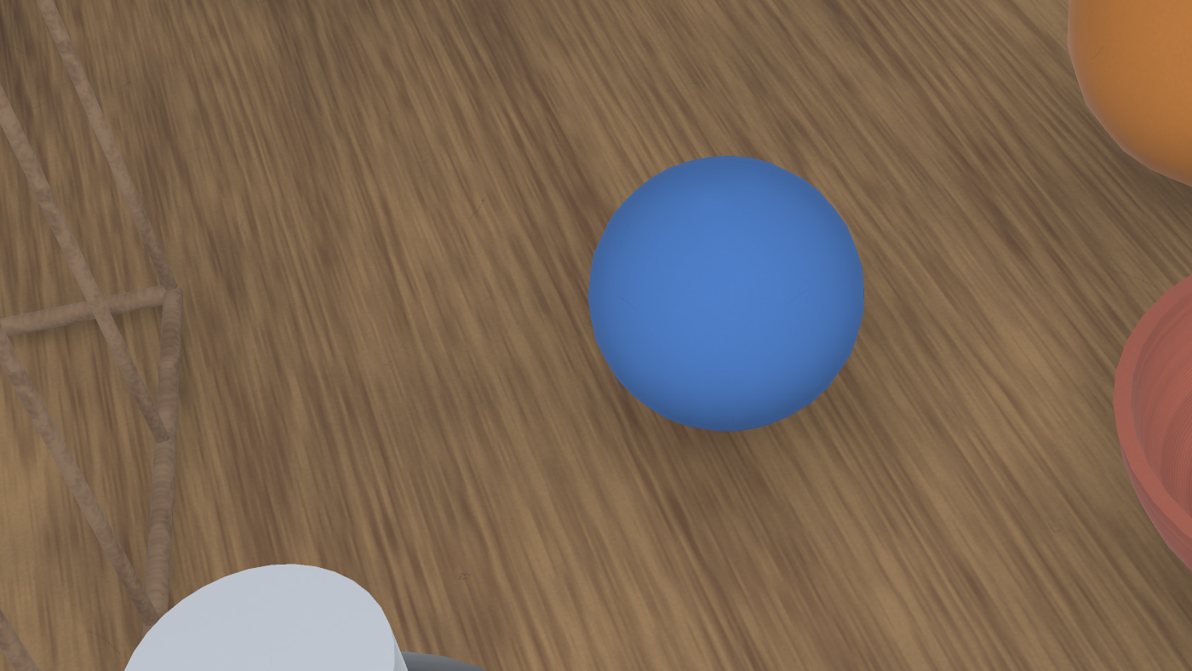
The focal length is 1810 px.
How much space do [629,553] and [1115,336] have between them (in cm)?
11.1

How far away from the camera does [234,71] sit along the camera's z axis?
495mm

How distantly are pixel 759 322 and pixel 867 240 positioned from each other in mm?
80

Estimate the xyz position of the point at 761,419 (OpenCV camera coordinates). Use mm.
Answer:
(32, 16, 352)

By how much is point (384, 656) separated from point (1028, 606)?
17.5 centimetres

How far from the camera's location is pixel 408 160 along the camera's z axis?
45.4 centimetres

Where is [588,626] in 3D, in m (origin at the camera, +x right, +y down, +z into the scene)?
(-0.001, 0.055, 0.344)

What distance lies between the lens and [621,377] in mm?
355

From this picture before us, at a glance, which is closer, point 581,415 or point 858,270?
point 858,270

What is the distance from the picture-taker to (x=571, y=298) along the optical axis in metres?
0.41

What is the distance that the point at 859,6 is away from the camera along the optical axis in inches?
18.53

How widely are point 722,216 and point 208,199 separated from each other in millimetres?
169

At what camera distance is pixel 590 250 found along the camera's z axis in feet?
1.38

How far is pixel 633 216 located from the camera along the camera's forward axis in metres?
0.35

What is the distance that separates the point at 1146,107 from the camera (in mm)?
370

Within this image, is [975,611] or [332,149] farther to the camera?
[332,149]

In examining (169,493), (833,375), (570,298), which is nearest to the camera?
(833,375)
